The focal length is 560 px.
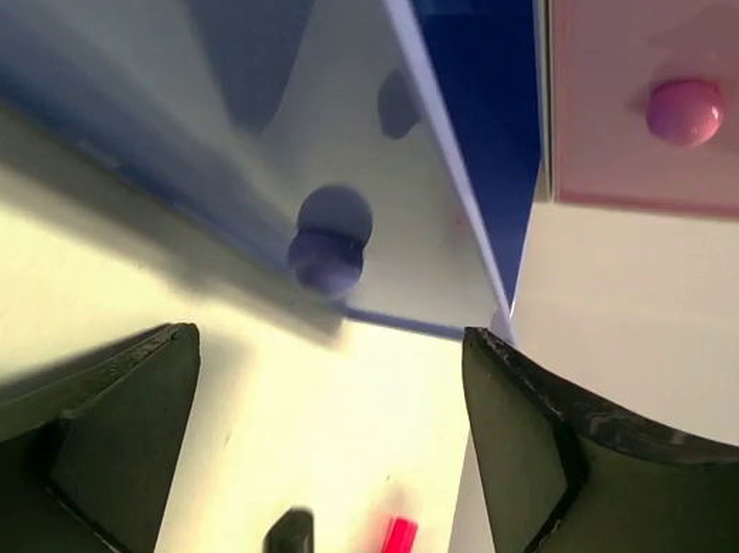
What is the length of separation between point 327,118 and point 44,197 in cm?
6.4

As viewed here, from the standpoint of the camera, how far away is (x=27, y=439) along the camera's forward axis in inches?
2.86

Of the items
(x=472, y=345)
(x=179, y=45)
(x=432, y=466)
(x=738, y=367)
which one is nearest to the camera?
(x=179, y=45)

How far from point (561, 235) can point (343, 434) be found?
56.2 cm

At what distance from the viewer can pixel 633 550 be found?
0.062m

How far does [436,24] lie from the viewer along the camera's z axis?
28.3 centimetres

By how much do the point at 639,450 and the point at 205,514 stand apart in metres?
0.144

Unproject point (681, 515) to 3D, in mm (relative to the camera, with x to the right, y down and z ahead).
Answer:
(29, 22, 52)

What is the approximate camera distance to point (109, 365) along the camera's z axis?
10.8 centimetres

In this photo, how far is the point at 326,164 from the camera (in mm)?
94

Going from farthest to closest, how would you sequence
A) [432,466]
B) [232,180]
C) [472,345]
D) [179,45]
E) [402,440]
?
[432,466]
[402,440]
[472,345]
[232,180]
[179,45]

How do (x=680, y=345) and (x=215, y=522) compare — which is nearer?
(x=215, y=522)

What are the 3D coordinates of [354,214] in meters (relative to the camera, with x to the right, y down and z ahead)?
(-0.003, -0.013, 0.115)

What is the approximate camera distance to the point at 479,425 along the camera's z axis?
12.9 centimetres

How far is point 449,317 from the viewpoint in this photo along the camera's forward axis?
0.202 metres

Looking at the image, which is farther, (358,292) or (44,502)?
(358,292)

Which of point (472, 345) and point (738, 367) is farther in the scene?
point (738, 367)

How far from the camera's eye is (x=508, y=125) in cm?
25.3

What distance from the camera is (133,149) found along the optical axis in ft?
0.357

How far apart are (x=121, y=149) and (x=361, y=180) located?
52 millimetres

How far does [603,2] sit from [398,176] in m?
0.083

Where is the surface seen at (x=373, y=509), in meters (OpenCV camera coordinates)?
(0.002, 0.144, 0.343)

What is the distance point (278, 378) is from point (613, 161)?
0.474 ft
